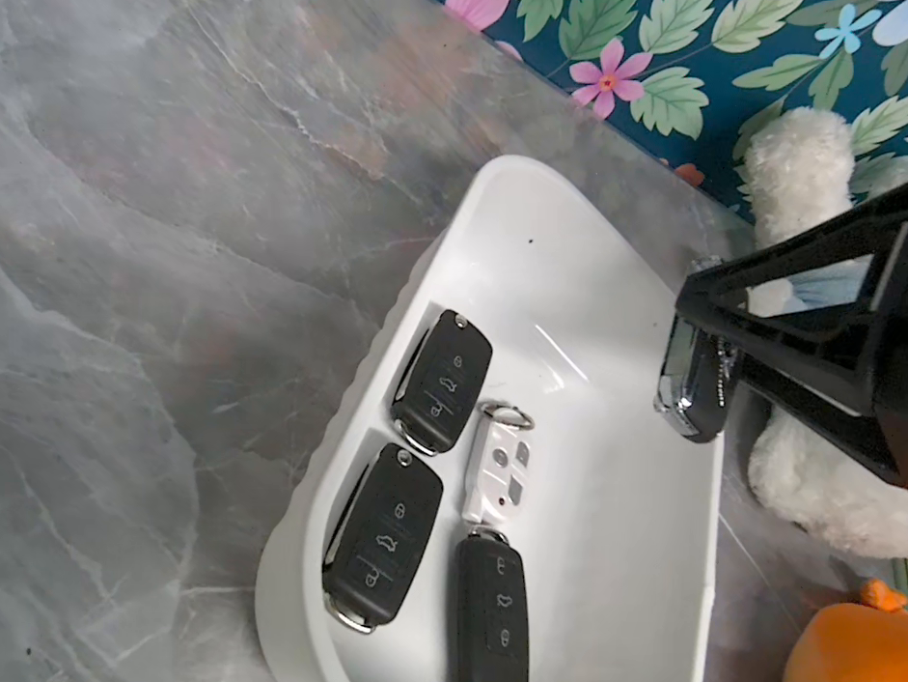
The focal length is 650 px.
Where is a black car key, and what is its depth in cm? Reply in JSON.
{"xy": [486, 571], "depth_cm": 26.4}
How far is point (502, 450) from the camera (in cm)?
29.8
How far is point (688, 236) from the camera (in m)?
0.503
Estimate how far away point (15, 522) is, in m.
0.195
